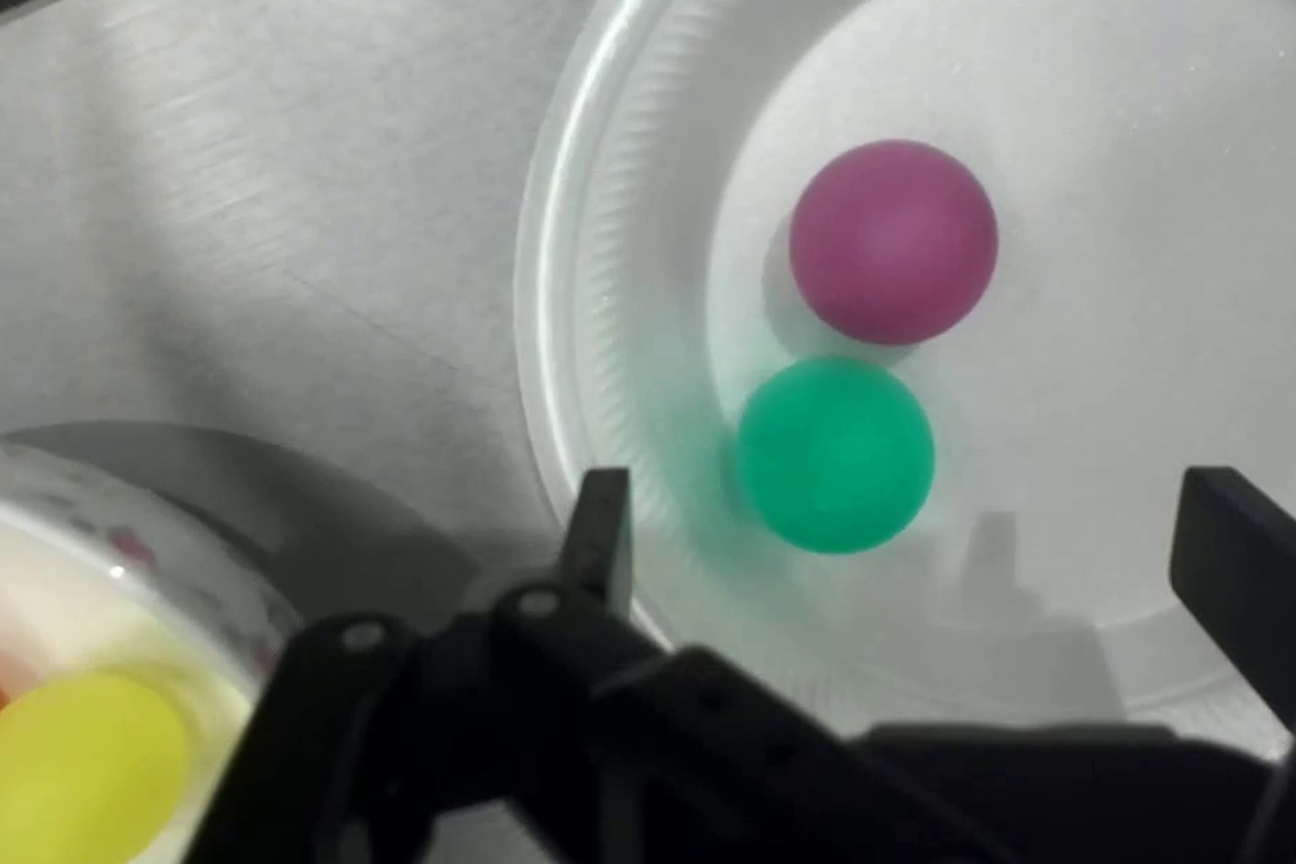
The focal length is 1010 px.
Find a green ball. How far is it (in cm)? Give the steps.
Location: (833, 454)
Opposite edges: (737, 428), (931, 483)
Span in pixels = sqrt((931 - 737)^2 + (483 - 428)^2) = 202 px
Actual span: about 4.1 cm
Depth = focal length * actual span / span in pixels = 1010 * 4.1 / 202 = 20.5 cm
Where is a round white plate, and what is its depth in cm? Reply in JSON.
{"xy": [1139, 188], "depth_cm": 21.9}
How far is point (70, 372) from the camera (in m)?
0.22
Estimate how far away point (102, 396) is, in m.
0.22
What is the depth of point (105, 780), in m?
0.20
